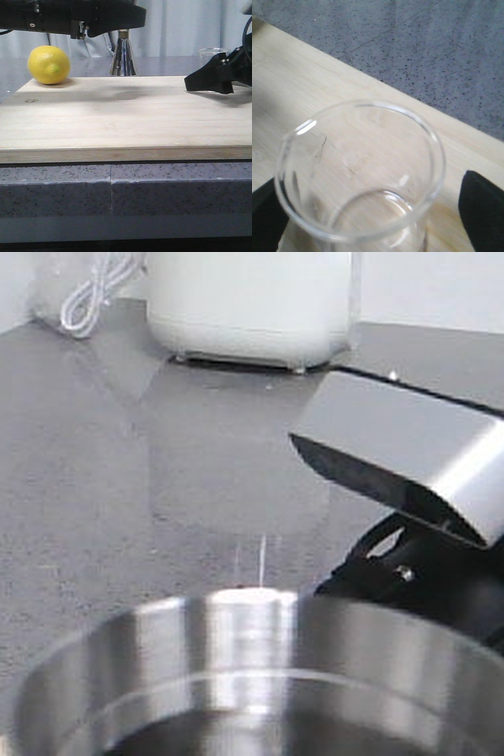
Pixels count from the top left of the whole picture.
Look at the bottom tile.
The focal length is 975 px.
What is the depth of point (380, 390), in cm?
24.6
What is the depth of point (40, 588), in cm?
49.2
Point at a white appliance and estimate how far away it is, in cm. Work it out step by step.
Location: (256, 275)
Edges: (148, 278), (360, 278)
Span in the image = 360 − 148 = 212 px
True span ≈ 20.7 cm
Distance = focal length × true span ÷ span in the image = 975 × 20.7 ÷ 212 = 95.2 cm
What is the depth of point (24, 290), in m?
1.070
